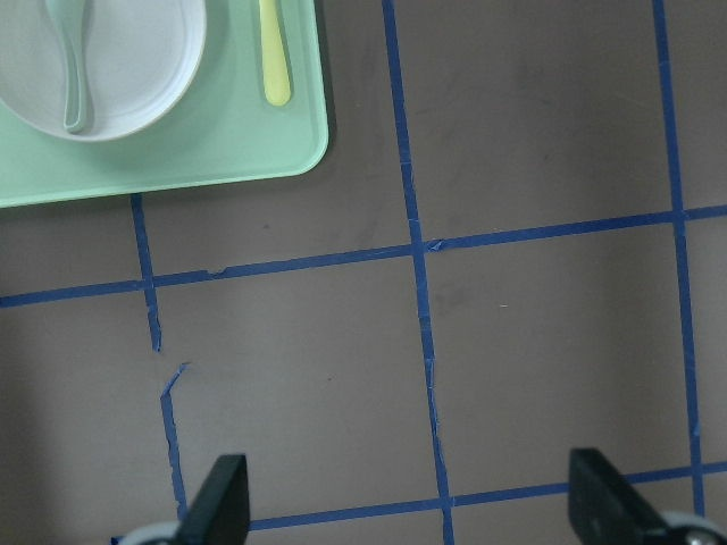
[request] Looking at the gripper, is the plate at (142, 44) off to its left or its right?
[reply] Left.
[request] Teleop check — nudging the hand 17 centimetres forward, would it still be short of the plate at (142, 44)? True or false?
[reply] True.
